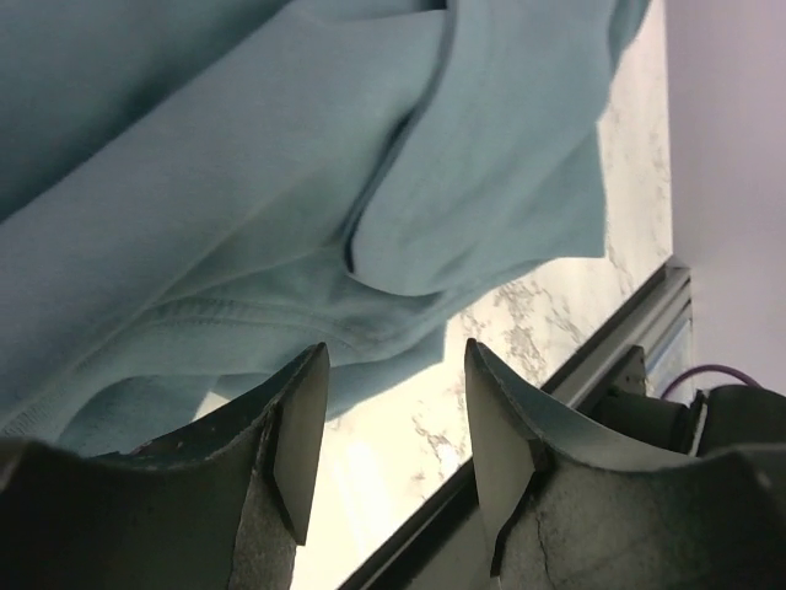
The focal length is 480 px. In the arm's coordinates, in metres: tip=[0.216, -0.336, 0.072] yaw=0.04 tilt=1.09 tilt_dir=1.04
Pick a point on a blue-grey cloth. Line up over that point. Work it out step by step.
Blue-grey cloth: at (243, 183)
Where the gripper would land: (305, 343)
Error right in the image ~ -0.048 m
Error up in the image ~ 0.048 m
Image right, in the arm's axes = (cos(yaw), sin(yaw)) = (cos(0.04), sin(0.04)) = (0.999, 0.040)
Image up, in the arm's axes = (-sin(yaw), cos(yaw)) = (-0.040, 0.999)
Move = error right * image right + error up * image up = -0.048 * (0.999, 0.040) + 0.048 * (-0.040, 0.999) = (-0.050, 0.046) m
Target = tip + move = (0.216, -0.336) + (-0.050, 0.046) = (0.166, -0.290) m
Distance to move = sqrt((-0.050)**2 + 0.046**2) = 0.068 m
Already lined up (within 0.02 m)? 0.068 >= 0.02, so no
